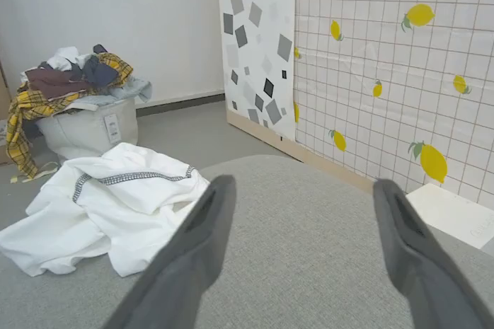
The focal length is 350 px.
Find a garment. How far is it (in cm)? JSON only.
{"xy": [100, 216], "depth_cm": 36.0}
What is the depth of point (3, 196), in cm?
123.8
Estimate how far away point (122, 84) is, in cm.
137.8
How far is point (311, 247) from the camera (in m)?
0.36
